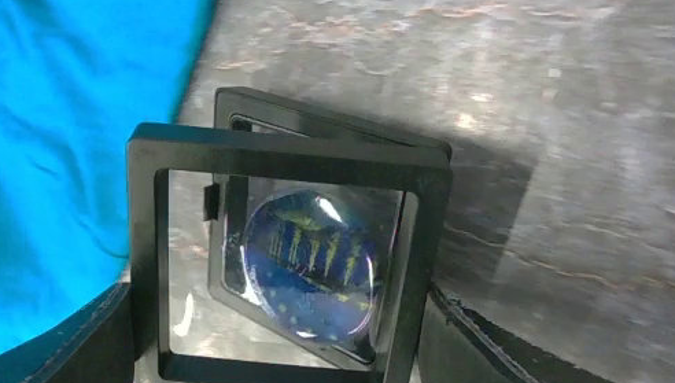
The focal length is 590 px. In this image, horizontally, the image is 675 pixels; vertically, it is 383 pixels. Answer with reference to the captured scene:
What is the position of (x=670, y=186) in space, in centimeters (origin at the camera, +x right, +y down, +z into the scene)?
(6.8, -0.1, 12.7)

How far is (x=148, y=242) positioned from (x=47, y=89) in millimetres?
141

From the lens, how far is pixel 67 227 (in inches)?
9.54

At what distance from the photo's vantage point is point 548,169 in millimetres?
140

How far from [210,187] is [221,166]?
0.044 metres

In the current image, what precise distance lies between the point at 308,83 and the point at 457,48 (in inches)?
1.78

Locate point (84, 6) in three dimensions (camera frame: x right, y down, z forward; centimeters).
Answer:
(-9.4, -6.8, 21.5)

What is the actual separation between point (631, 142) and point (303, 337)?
91 mm

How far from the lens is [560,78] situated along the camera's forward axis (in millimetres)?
137

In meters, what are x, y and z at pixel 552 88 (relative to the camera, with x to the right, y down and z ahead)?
(0.047, -0.023, 0.138)

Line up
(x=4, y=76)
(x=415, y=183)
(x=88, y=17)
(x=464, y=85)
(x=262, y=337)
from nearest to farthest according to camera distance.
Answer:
(x=415, y=183), (x=464, y=85), (x=262, y=337), (x=88, y=17), (x=4, y=76)

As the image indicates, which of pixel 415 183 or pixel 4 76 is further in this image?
pixel 4 76

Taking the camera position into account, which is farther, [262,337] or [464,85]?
[262,337]

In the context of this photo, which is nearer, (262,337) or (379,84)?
(379,84)

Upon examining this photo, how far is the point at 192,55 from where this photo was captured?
0.626 ft

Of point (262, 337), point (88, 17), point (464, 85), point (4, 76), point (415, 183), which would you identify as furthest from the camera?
point (4, 76)

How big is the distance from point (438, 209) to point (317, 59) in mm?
65

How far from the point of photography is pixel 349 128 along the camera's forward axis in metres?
0.162

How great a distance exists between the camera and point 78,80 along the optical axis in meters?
0.221

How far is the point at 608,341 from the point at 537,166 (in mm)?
42

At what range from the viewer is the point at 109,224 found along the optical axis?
0.724ft

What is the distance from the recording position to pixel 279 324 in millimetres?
162

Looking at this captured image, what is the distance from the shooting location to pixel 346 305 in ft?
0.496
